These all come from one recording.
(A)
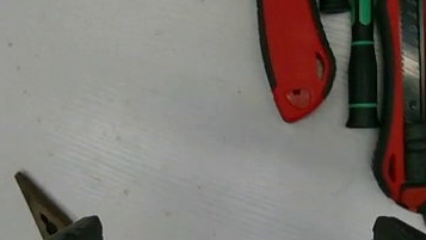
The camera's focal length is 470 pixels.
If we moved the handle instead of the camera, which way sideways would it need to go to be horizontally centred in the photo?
Left.
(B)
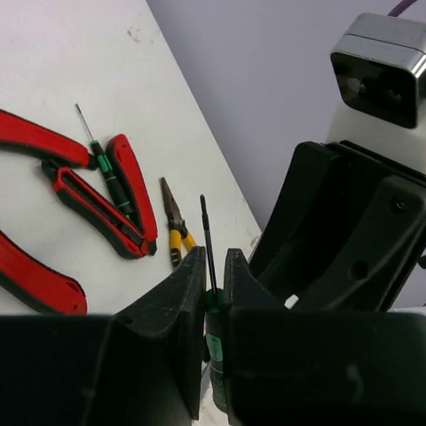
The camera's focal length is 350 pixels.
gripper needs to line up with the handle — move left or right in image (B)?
Left.
